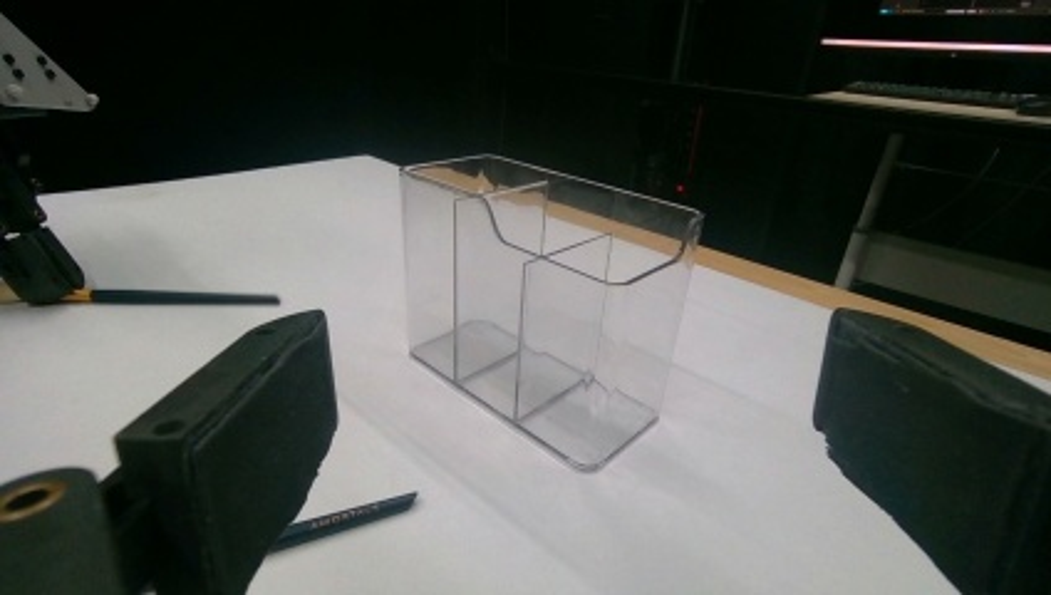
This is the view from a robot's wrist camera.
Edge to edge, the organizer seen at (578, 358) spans 5.2in.
